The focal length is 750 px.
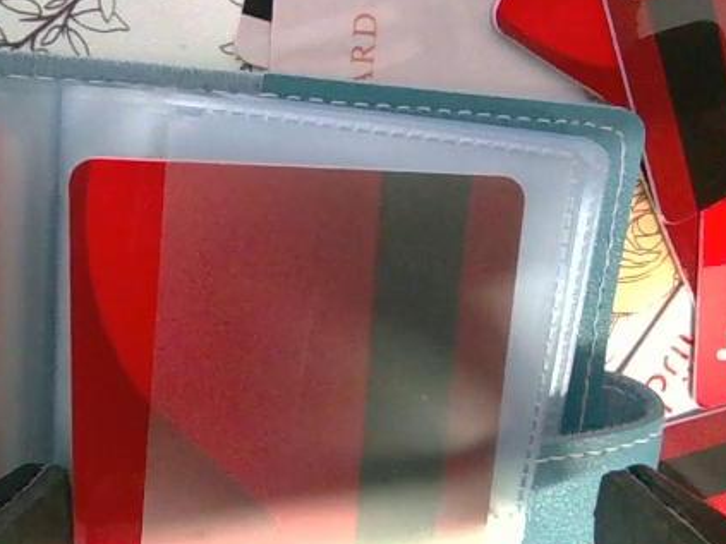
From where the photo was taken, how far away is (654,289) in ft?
0.41

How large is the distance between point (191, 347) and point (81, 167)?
2.5cm

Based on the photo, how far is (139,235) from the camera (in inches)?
3.30

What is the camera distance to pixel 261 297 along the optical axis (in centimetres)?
8.8

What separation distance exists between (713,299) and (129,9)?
104 mm

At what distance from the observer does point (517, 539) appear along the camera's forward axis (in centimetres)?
10.5

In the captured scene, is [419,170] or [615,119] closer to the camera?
[419,170]

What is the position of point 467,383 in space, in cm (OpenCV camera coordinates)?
(1.3, 1.4, 9.7)

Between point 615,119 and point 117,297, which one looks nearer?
point 117,297

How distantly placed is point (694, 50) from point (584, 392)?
0.178 feet

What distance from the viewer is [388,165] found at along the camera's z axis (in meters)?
0.09

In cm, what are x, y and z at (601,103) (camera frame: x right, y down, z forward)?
(3.6, -2.5, 11.2)

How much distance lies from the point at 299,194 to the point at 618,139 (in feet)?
0.17

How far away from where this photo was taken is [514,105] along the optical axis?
4.14 inches

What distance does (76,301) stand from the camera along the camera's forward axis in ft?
0.28

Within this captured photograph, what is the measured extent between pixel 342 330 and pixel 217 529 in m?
0.03

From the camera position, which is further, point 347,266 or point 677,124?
point 677,124

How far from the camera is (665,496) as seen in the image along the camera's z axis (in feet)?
0.27

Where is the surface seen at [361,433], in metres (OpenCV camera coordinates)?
(0.000, 0.020, 0.096)

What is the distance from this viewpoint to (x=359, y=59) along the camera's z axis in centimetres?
9.8
